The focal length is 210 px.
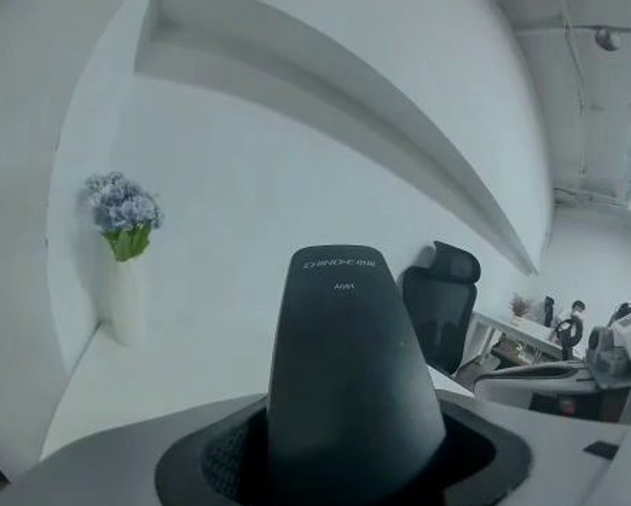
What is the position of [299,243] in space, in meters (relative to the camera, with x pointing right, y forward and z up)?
(-0.045, 0.627, 0.029)

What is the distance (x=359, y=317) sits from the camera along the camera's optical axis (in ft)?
0.30

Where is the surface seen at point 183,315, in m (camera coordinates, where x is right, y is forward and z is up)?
(-0.340, 0.498, -0.148)

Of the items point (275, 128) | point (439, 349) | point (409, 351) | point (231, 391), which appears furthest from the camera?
point (439, 349)

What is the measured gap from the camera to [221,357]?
414 mm

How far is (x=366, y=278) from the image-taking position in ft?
0.35

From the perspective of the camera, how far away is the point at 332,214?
662 millimetres

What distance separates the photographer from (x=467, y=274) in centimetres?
90.6

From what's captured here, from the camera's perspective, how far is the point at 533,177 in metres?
1.36

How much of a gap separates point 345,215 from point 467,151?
1.882ft

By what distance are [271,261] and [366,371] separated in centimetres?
54.0

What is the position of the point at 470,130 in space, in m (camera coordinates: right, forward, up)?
(0.594, 0.687, 0.519)

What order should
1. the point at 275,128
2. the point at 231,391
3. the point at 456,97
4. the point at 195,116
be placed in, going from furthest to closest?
the point at 456,97
the point at 275,128
the point at 195,116
the point at 231,391

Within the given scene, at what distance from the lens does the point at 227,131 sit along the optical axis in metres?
0.48

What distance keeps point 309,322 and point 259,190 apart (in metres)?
0.51

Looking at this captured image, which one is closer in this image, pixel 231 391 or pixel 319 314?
pixel 319 314

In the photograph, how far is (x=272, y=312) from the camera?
622mm

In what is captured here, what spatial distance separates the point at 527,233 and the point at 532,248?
611mm

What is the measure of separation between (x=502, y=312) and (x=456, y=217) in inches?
52.46

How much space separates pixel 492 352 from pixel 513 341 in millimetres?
660

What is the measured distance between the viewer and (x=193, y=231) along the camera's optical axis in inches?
19.18

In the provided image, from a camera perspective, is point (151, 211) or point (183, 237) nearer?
point (151, 211)
